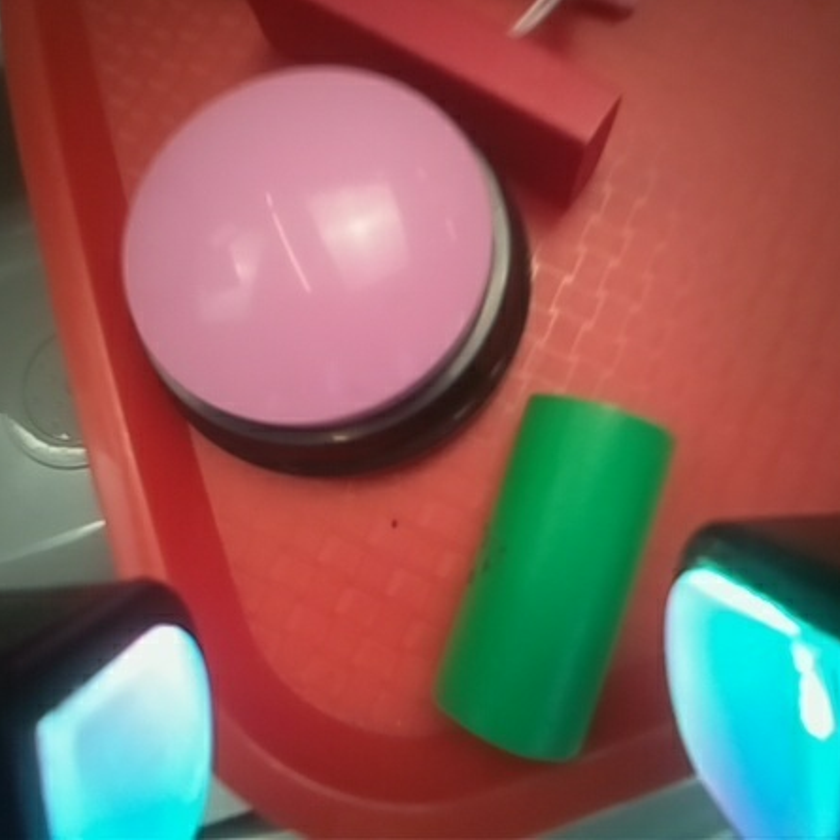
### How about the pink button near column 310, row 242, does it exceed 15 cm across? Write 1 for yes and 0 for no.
0

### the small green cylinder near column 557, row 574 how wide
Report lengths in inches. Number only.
1.1

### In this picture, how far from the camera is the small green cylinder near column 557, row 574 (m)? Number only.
0.109

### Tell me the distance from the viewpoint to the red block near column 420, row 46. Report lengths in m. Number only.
0.123

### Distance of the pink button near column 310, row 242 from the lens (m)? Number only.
0.110

